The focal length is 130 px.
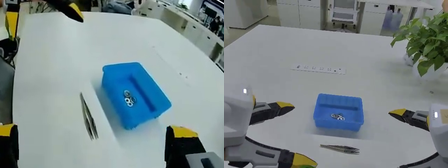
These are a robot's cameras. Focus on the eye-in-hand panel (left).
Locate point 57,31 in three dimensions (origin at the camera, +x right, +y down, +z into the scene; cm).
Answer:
(-24.1, -23.0, 50.5)

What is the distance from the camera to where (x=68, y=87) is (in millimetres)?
319

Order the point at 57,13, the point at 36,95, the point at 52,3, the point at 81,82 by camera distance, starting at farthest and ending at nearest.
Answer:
the point at 57,13 > the point at 81,82 > the point at 36,95 > the point at 52,3

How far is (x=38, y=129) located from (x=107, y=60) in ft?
1.017

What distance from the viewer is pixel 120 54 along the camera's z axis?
488mm

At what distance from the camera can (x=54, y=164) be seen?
186mm

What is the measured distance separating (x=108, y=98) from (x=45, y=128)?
17.0 cm

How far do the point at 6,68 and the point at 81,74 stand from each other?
225 millimetres

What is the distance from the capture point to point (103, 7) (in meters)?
2.147

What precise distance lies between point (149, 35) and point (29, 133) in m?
0.758

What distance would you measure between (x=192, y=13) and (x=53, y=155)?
7128 millimetres

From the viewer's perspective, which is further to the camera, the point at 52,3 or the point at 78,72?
the point at 78,72

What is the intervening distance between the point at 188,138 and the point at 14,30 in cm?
28.9

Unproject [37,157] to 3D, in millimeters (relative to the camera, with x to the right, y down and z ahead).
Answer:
(-130, 143, 183)

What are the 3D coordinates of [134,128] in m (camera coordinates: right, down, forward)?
(0.054, 0.103, 0.288)

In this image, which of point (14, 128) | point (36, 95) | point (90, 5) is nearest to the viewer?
point (14, 128)

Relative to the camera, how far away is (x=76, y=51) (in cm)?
43.4

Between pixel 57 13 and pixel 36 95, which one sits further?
pixel 57 13

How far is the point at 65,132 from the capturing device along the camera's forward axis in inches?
9.40

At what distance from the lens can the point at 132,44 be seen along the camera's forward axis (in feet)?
1.874

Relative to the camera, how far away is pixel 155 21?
3.484ft

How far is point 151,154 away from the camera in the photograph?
250 millimetres
